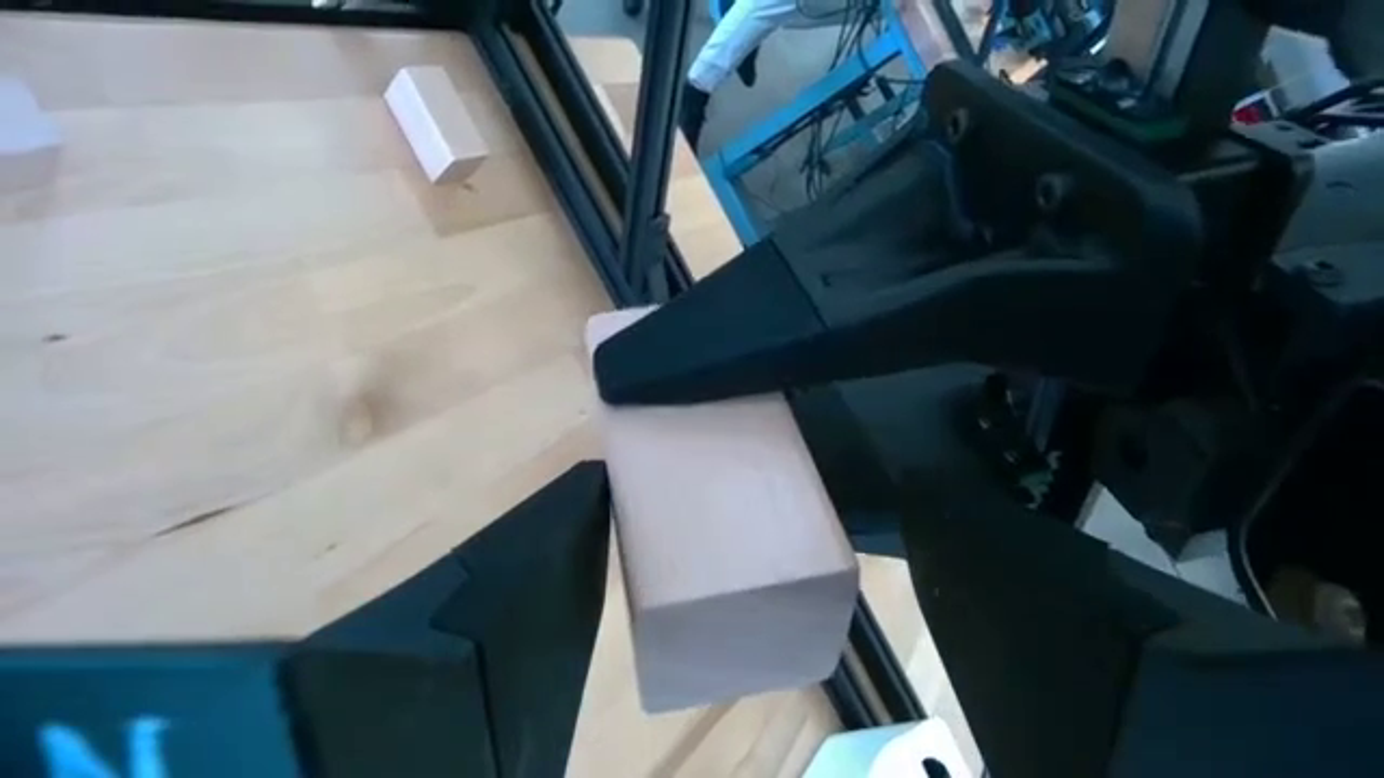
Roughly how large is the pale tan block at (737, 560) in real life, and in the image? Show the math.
Real span ≈ 4.3 cm
Opposite edges: (715, 406), (757, 692)
Apparent span = √((757 - 715)² + (692 - 406)²) = 289 px
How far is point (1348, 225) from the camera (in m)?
0.110
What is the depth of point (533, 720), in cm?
7.1
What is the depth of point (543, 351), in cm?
44.5
